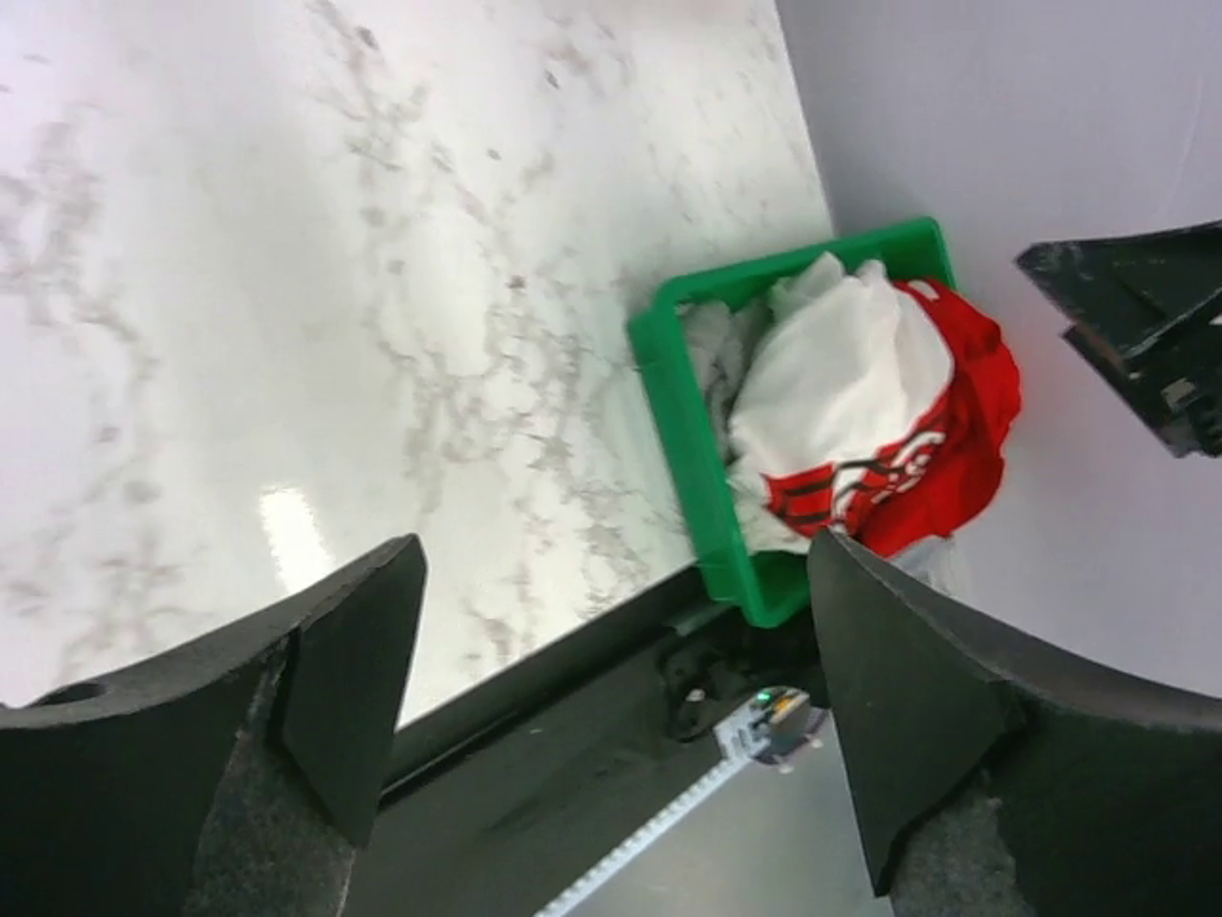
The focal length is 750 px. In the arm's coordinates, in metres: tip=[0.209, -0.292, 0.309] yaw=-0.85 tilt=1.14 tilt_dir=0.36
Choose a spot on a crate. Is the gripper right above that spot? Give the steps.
Crate: pixel (766, 583)
Spot straight below the gripper: (267, 563)
Gap right in the picture ≈ 0.335 m
Gap up in the picture ≈ -0.015 m
Picture right, in the arm's axes = (cos(yaw), sin(yaw)) = (cos(-0.85), sin(-0.85)) = (0.660, -0.751)
Picture up, in the arm's axes = (-sin(yaw), cos(yaw)) = (0.751, 0.660)
Move = gap right × picture right + gap up × picture up = 0.335 × (0.660, -0.751) + (-0.015) × (0.751, 0.660) = (0.210, -0.261) m
Target = tip + move = (0.209, -0.292) + (0.210, -0.261) = (0.419, -0.553) m
Distance to move = √(0.210² + (-0.261)²) = 0.335 m
Lined up (within 0.02 m)? 0.335 ≥ 0.02, so no
